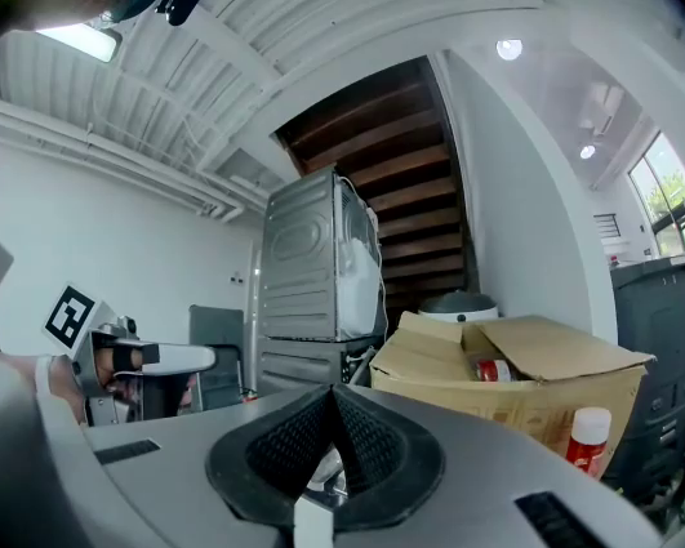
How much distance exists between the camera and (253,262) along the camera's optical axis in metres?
2.58

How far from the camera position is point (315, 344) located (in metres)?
0.76

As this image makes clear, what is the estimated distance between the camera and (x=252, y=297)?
2.48 meters

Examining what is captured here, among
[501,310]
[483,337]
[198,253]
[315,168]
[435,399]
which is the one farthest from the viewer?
[198,253]

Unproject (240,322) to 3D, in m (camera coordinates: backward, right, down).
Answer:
(-2.114, -1.212, 0.574)

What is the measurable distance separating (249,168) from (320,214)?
1480mm

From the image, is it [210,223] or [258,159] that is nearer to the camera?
[258,159]

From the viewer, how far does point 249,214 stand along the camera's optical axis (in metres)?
2.58

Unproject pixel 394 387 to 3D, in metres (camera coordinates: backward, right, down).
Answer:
(-0.321, 0.096, 0.209)

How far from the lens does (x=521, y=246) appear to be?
2.475 ft

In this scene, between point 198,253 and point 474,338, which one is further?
point 198,253

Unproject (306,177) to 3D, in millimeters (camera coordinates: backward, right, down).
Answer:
(-984, -192, -521)

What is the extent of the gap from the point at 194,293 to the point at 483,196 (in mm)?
2877

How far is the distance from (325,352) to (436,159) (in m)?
1.55

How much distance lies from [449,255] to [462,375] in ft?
5.76

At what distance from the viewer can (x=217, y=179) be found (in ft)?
5.23

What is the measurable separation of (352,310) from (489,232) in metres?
1.28

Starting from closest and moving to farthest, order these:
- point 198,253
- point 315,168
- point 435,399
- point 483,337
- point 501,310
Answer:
point 435,399
point 483,337
point 501,310
point 315,168
point 198,253

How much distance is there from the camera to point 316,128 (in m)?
1.35

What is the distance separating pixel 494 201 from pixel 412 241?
0.95m

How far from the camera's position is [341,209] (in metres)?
0.89

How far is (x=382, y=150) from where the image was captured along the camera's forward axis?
140.8 cm

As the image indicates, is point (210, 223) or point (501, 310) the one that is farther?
point (210, 223)
